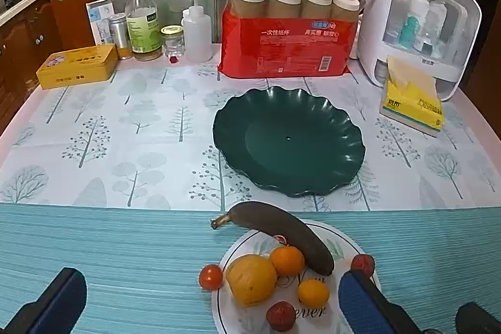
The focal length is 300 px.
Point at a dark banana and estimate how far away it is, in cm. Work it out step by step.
Position in the image: (255, 215)
Edge pixels: (228, 210), (330, 254)
Apparent size = sqrt((330 - 228)^2 + (254 - 210)^2) = 111 px
Real size: about 13.4 cm
Distance = focal length * real size / apparent size = 300 * 13.4 / 111 = 36.2 cm
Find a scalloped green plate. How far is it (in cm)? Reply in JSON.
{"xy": [294, 144], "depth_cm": 46.3}
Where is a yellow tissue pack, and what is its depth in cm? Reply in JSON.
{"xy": [411, 102], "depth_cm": 47.0}
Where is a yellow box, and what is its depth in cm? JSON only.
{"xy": [88, 64], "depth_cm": 59.0}
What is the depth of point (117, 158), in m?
0.47
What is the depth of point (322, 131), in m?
0.48
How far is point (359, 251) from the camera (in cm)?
34.9
